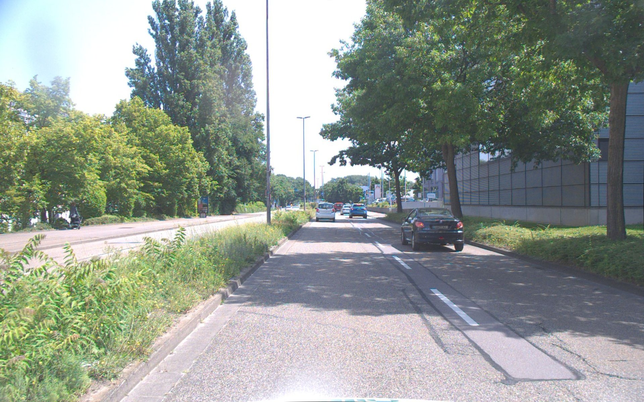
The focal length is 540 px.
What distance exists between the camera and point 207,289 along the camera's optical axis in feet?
27.4

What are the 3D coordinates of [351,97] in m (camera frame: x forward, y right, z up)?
(26.93, 1.19, 4.75)

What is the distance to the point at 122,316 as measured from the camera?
4831mm

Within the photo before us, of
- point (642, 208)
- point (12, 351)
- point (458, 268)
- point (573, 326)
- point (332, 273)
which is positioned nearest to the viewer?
point (12, 351)

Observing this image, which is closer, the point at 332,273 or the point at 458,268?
the point at 332,273

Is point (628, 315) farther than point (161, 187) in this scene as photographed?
No

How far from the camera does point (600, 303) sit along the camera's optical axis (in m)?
8.97

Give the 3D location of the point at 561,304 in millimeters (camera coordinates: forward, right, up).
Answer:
(9393, 4072, -1764)

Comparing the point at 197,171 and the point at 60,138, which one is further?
the point at 197,171

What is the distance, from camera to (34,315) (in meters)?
4.46

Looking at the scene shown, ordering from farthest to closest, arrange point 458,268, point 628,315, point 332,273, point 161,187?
point 161,187
point 458,268
point 332,273
point 628,315

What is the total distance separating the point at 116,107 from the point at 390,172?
25.9 meters

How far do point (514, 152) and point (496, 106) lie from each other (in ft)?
23.2

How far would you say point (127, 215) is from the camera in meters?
44.3

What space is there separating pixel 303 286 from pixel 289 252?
7.09 metres

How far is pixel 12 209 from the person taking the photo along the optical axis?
91.5 ft

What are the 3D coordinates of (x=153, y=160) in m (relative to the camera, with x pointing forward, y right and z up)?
(47.45, -15.20, 3.11)

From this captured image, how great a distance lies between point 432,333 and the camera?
681 cm

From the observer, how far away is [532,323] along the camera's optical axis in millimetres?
7426

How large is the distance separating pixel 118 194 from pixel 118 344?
40.2m

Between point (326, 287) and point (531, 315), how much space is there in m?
3.80

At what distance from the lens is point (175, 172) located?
50.8 metres

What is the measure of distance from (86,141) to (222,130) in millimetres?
39408
